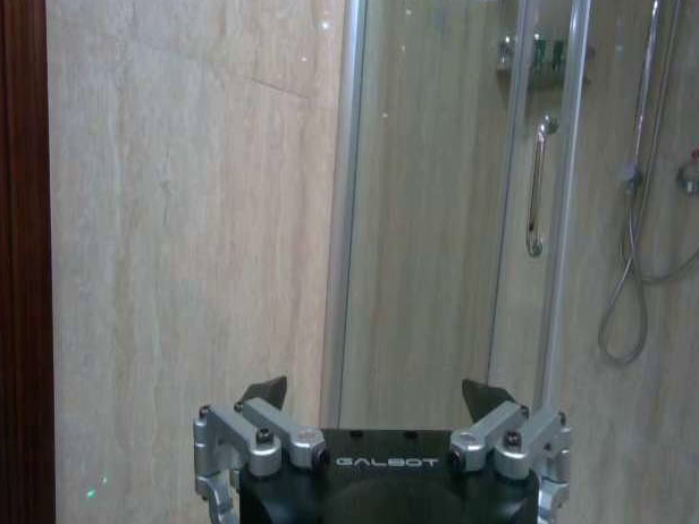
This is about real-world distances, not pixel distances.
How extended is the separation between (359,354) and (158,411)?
0.38 meters

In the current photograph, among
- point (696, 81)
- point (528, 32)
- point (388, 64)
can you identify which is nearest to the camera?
point (528, 32)

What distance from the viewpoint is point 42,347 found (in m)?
0.51

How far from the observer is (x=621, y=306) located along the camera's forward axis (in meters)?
1.07

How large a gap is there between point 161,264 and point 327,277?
33.0 cm

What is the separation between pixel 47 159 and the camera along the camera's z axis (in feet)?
1.61

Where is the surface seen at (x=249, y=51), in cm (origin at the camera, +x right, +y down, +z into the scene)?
(-17.9, -28.3, 66.6)

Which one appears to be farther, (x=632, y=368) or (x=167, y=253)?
(x=632, y=368)

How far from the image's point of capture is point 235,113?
66.1cm

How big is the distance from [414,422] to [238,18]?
0.63 metres

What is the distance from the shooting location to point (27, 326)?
1.635 ft

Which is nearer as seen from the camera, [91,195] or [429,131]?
[91,195]

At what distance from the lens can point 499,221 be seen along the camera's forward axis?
1.853 feet

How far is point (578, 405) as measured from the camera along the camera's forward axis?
1.13 m

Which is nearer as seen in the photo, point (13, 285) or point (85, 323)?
point (13, 285)

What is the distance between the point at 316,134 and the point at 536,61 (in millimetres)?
413

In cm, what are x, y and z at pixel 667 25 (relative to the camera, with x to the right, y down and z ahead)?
(89.0, -49.5, 101.5)

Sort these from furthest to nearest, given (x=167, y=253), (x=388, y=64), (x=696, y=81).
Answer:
(x=696, y=81) > (x=388, y=64) > (x=167, y=253)

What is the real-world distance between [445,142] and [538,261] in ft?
0.71

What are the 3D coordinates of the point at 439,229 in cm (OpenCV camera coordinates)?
(16.0, -4.4, 64.8)

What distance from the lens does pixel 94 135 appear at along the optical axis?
0.54 meters

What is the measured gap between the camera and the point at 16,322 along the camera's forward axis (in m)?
0.49

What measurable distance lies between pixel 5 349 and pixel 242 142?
0.40 meters
